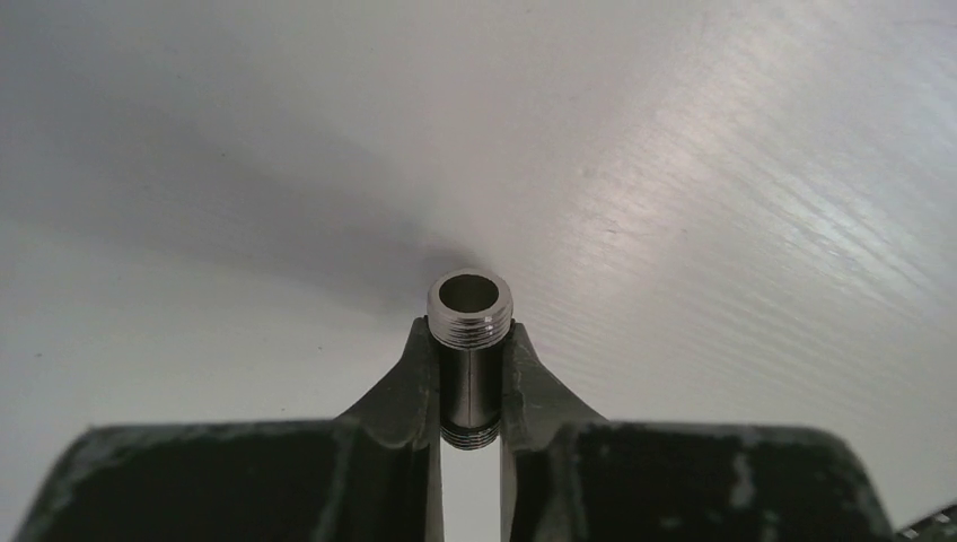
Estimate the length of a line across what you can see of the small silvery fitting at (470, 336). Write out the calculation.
Actual span: about 4.8 cm
Opposite edges: (470, 269), (470, 448)
Span in pixels = 448 - 269 = 179 px
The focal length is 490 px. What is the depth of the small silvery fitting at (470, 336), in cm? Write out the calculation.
Depth = focal length * actual span / span in pixels = 490 * 4.8 / 179 = 13.1 cm
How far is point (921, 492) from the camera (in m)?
0.246
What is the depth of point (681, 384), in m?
0.187
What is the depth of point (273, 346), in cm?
16.7
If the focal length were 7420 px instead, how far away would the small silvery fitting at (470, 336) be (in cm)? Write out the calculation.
Depth = focal length * actual span / span in pixels = 7420 * 4.8 / 179 = 199.0 cm
